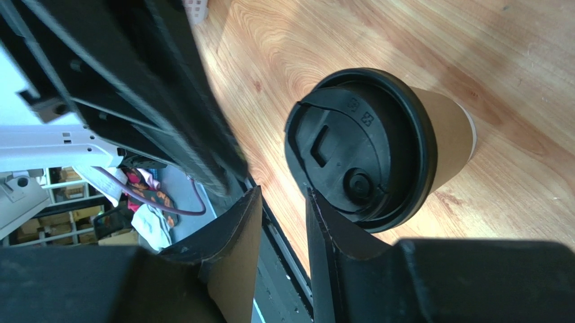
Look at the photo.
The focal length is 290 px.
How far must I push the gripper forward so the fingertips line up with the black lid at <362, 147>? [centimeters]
0.9 centimeters
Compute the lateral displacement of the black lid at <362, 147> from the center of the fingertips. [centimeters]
right 3.7 centimeters
